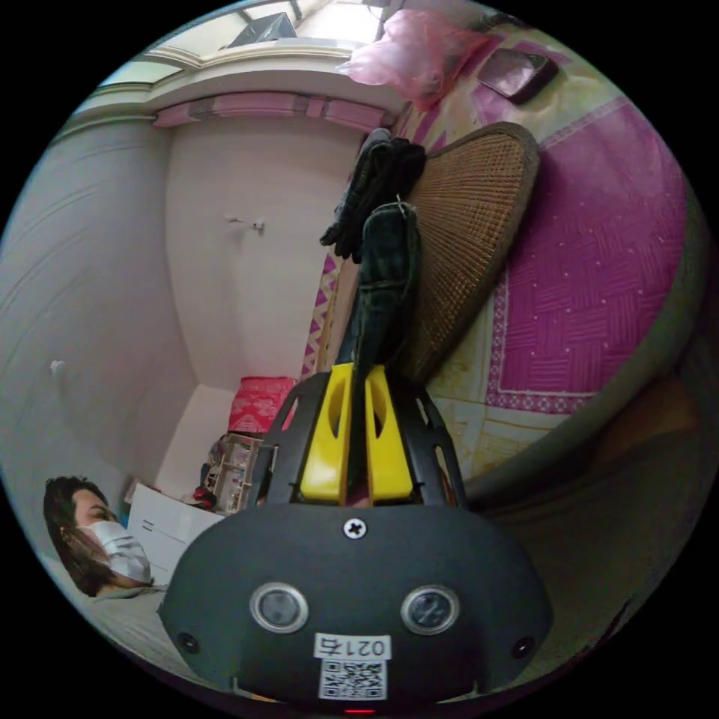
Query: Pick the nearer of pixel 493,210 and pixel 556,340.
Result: Pixel 556,340
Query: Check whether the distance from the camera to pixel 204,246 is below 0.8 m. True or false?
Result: False
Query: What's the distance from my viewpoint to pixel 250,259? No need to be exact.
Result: 2.1 m
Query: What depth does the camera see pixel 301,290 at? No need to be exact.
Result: 2.4 m
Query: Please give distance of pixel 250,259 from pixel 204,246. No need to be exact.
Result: 0.6 m
